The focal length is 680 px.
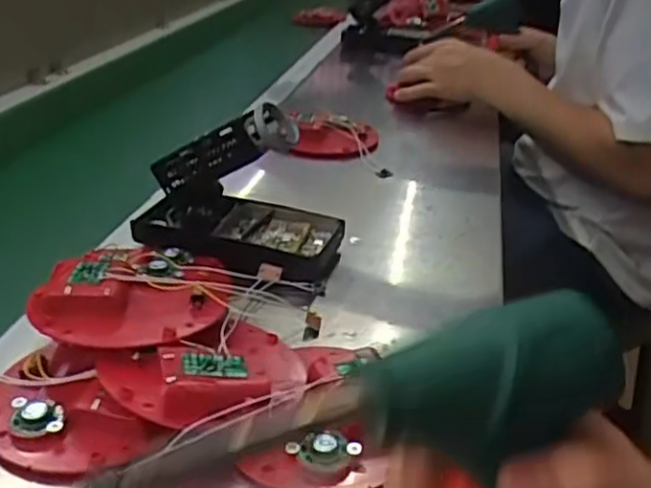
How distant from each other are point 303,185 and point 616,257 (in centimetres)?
42.9

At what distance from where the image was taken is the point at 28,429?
375 millimetres

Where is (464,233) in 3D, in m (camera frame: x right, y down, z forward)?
(0.128, -0.009, 0.627)

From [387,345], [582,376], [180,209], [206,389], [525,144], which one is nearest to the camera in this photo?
[582,376]

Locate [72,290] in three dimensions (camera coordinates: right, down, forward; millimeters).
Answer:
(-154, 28, 416)

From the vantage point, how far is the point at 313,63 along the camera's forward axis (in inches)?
45.11

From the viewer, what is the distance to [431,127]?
90.3cm

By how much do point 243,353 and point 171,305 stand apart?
6.6 cm

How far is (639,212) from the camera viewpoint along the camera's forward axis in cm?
90.1

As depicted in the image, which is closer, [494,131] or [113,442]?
[113,442]

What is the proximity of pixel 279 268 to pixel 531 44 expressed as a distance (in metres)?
0.712

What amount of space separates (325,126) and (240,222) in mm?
287

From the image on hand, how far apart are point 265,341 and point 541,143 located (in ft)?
2.246

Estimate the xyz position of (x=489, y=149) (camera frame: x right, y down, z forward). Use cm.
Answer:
(22.6, -13.0, 94.1)

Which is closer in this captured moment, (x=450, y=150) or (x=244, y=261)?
(x=244, y=261)

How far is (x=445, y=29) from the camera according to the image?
43.93 inches

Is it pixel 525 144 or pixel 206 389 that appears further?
pixel 525 144

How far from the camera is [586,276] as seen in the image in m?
0.942

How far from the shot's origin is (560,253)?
37.05 inches

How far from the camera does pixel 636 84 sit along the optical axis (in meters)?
0.721

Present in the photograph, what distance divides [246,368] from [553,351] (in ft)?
0.686

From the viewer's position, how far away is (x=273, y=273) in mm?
532

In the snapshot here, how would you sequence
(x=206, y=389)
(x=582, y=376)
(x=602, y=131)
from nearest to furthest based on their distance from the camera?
(x=582, y=376), (x=206, y=389), (x=602, y=131)
